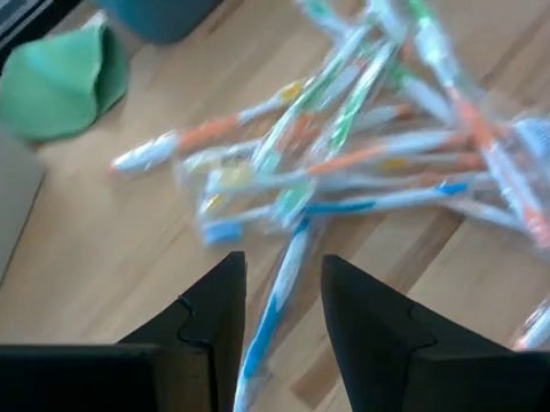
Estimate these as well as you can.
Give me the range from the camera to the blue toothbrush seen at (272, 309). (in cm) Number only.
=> 25.9
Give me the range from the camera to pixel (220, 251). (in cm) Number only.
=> 28.1
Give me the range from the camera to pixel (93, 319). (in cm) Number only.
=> 26.9
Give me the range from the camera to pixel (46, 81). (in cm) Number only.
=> 31.6
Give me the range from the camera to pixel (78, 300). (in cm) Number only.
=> 27.4
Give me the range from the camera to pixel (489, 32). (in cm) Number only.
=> 32.4
